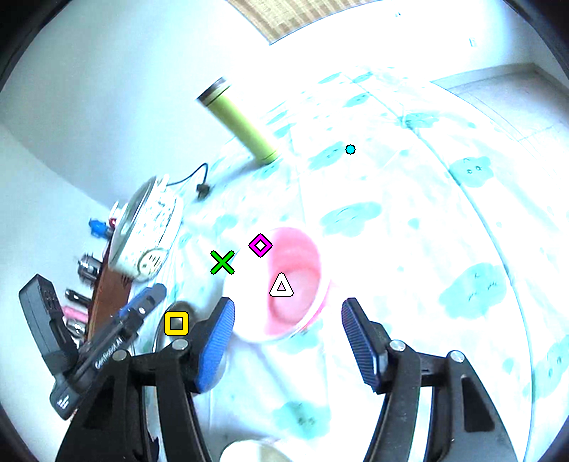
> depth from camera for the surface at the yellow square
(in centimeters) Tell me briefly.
Close to 26.2cm.
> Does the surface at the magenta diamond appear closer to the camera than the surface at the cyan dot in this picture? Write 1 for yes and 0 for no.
1
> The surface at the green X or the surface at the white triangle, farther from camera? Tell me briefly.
The more distant is the surface at the green X.
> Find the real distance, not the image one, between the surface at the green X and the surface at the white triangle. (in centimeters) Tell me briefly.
Approximately 12.7cm.
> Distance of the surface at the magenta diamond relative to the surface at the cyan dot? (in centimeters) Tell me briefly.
19.0cm or so.
